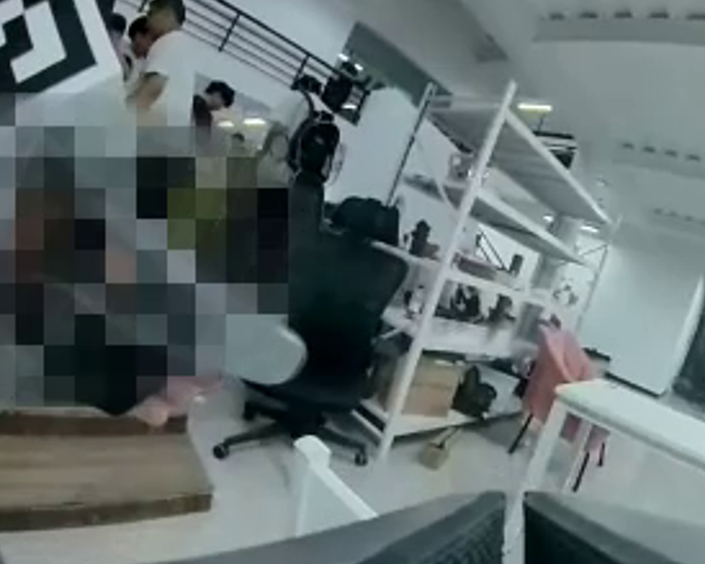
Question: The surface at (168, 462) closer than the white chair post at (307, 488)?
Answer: No

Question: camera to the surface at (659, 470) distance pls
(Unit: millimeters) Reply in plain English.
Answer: The distance from the camera to the surface at (659, 470) is 2264 mm.

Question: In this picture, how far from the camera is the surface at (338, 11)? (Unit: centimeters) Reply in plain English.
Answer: In camera coordinates, the surface at (338, 11) has a depth of 722 cm.

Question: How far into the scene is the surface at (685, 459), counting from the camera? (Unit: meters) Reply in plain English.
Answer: The surface at (685, 459) sits 0.83 m from the camera.

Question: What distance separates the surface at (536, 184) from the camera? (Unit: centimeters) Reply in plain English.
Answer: The range from the camera to the surface at (536, 184) is 267 cm.

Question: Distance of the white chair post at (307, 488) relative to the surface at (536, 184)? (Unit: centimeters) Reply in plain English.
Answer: Measured point to point, the surface at (536, 184) and the white chair post at (307, 488) are 286 cm apart.

